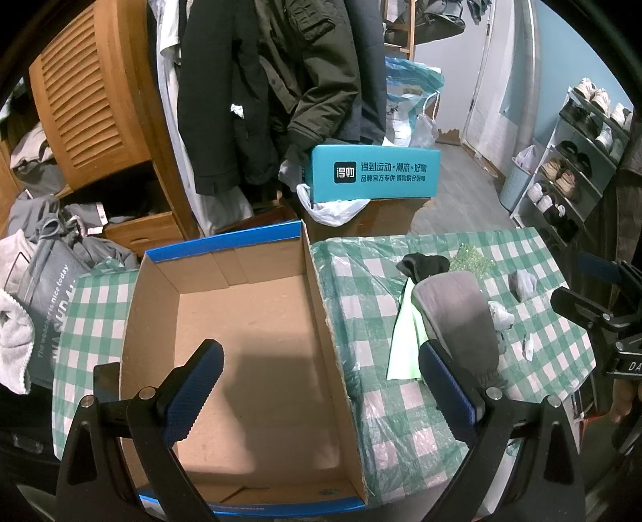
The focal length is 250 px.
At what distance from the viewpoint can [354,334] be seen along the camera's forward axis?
1.034ft

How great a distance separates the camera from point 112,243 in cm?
67.0

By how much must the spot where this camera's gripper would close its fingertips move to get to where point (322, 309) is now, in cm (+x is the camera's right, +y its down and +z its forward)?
(0.3, 0.3, 10.7)

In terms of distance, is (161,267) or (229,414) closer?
(229,414)

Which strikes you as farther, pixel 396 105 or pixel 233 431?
pixel 396 105

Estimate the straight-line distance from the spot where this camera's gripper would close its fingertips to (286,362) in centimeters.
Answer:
19.3

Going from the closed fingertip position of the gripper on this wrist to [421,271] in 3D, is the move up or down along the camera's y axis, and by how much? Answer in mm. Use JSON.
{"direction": "up", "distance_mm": 34}

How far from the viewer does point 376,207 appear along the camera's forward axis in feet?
2.000

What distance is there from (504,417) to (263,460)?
0.920 ft

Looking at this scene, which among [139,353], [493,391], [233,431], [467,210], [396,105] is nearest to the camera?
[493,391]

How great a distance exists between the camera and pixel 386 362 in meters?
0.299

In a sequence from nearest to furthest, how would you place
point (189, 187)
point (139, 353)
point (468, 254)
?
point (139, 353) → point (468, 254) → point (189, 187)

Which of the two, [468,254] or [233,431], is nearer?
[233,431]

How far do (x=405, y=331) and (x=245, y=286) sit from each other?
0.243 m

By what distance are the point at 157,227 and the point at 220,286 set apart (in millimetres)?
558

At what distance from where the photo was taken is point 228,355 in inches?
11.99

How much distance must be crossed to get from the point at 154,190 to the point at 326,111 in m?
0.895

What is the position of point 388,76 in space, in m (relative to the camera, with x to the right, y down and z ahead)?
(0.168, -0.473, 0.444)

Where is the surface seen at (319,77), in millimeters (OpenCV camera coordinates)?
(-1, -389, 384)

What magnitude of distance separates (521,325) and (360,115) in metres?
0.562

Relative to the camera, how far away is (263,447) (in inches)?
9.20

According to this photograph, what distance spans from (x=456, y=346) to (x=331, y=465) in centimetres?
21.5

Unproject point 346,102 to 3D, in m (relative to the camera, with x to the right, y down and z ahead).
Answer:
(0.054, -0.346, 0.419)

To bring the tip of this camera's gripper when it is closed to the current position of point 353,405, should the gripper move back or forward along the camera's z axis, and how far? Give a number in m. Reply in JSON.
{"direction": "forward", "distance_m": 0.129}

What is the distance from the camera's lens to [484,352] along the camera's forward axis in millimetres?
248

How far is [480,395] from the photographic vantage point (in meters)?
0.062

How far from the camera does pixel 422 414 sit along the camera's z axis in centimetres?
25.8
